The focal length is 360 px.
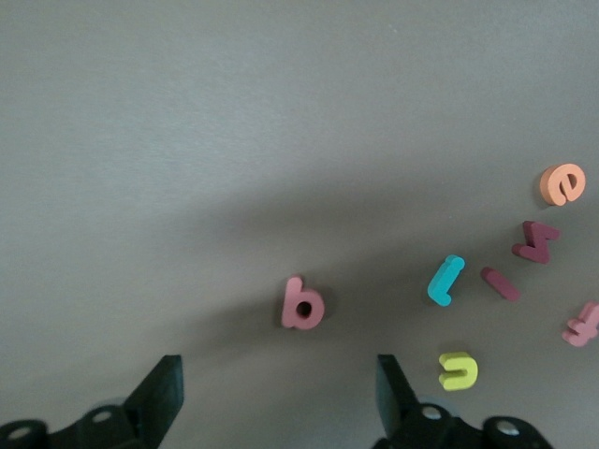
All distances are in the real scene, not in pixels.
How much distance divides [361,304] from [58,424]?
20.7 cm

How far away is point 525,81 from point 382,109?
0.303 ft

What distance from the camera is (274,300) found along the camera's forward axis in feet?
0.749

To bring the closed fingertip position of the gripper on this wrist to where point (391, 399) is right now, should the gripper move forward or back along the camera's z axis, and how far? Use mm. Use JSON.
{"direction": "back", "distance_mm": 41}

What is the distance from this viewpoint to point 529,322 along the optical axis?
24.8 centimetres

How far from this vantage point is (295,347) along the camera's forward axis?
23.4 centimetres

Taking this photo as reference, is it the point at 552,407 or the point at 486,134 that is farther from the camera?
the point at 552,407

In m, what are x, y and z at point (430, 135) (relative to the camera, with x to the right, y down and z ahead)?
(0.079, -0.057, 0.221)

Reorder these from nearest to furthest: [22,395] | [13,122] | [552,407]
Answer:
[13,122]
[22,395]
[552,407]

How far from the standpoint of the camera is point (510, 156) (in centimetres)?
22.8

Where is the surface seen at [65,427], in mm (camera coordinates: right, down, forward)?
(-151, 126, 228)

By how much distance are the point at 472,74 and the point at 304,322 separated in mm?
182

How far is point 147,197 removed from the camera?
0.211 m

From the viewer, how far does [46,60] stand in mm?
194

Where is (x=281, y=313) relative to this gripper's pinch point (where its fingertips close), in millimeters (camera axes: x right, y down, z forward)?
(-3, -8, 66)

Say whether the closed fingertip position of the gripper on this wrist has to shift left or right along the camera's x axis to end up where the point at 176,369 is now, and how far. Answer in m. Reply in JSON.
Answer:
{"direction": "left", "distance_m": 0.041}

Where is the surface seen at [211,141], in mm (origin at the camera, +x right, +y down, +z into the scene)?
(-52, -50, 209)

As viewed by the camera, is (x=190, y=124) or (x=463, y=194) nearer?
(x=190, y=124)

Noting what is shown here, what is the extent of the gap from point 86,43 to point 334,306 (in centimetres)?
20.7

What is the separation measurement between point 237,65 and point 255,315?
0.150 m

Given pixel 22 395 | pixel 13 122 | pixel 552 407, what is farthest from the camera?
pixel 552 407

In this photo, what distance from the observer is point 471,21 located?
21.3 cm

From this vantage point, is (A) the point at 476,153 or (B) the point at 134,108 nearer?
(B) the point at 134,108

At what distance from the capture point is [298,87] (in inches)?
8.24

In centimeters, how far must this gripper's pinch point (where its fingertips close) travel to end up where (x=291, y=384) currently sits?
8.5

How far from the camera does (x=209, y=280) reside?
222 mm

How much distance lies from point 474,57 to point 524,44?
0.033 metres
